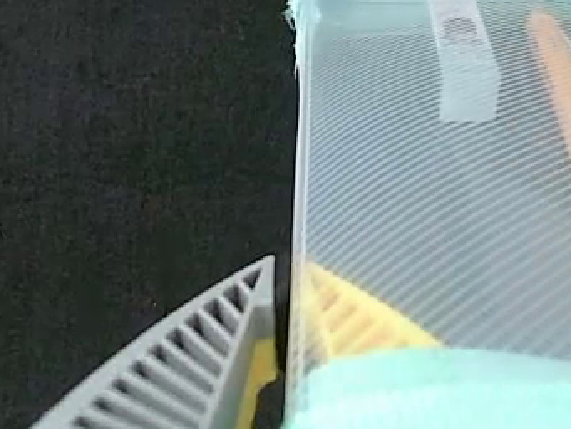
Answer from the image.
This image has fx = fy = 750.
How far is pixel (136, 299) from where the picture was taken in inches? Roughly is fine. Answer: About 11 inches
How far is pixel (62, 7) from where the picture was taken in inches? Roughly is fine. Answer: About 13 inches
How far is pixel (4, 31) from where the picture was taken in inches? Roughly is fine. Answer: About 13 inches
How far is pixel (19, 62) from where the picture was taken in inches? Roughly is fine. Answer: About 13 inches
